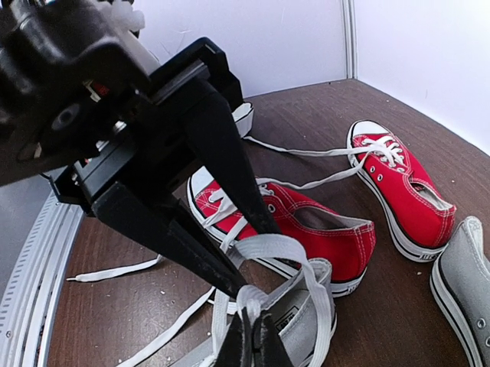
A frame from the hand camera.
Operator: Give me the fingertip distance to the red sneaker seen at column 339, row 238. I need it in inches.
Robot: About 5.2in
Operator: How far ahead, along the approach direction, is the grey shoe seen at column 460, row 278 from the gripper fingers, in inches?
Robot: About 1.9in
Operator: Exercise: find the lateral displacement from the fingertips to the grey shoe seen at column 460, row 278. I need it in inches.
Robot: Right by 6.8in
